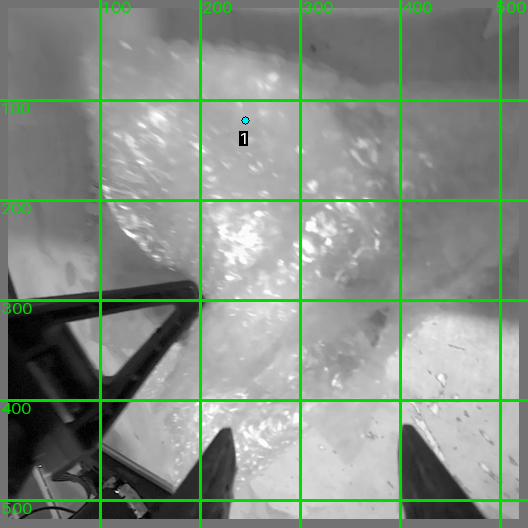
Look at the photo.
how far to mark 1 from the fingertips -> 3.9 inches
